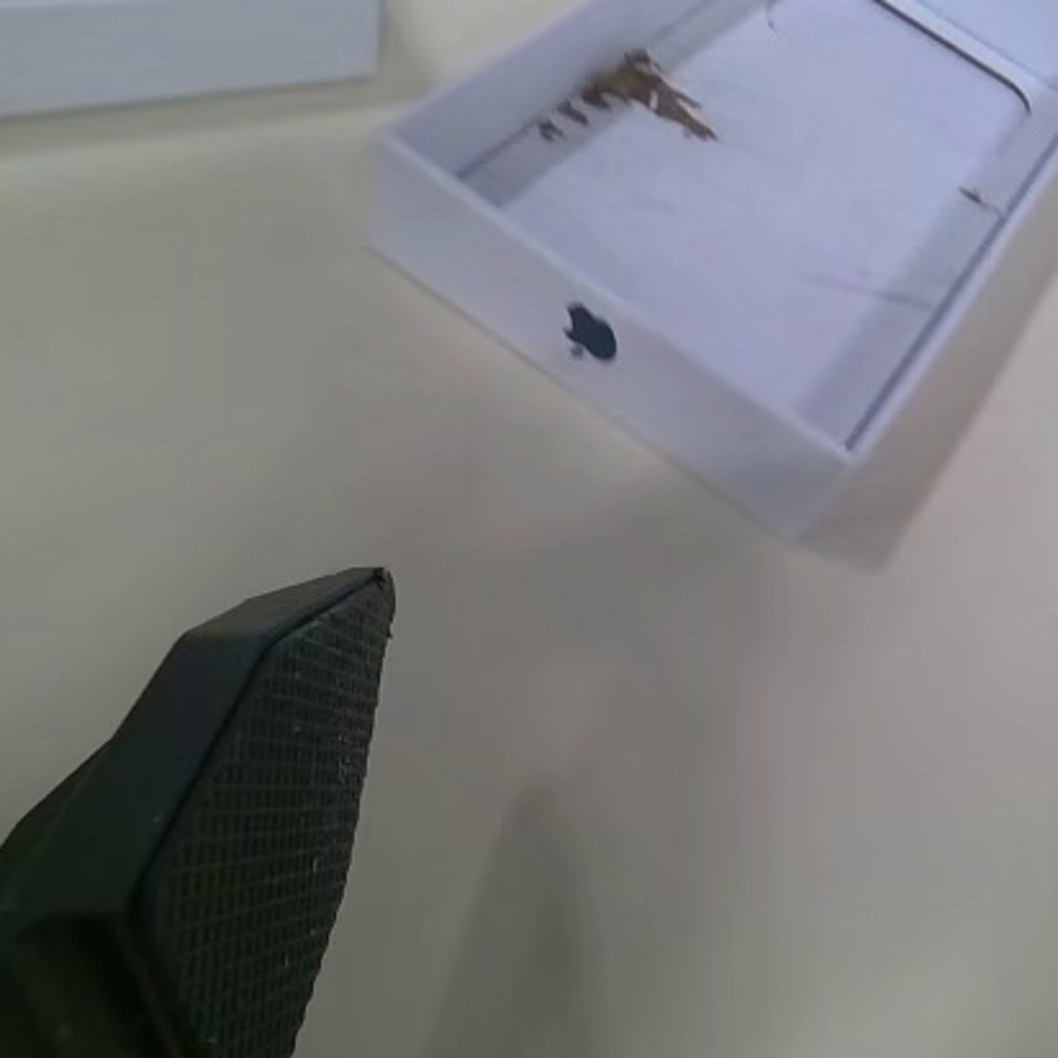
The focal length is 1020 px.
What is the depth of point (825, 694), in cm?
15.7
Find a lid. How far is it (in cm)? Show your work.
Position in the image: (766, 201)
Opposite edges: (557, 21), (1024, 326)
Span in the image = √((1024 - 557)² + (326 - 21)²) = 558 px
Physical span ≈ 11.8 cm
Depth = focal length · physical span / span in the image = 1020 · 11.8 / 558 = 21.6 cm
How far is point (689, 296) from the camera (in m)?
0.20
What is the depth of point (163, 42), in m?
0.17
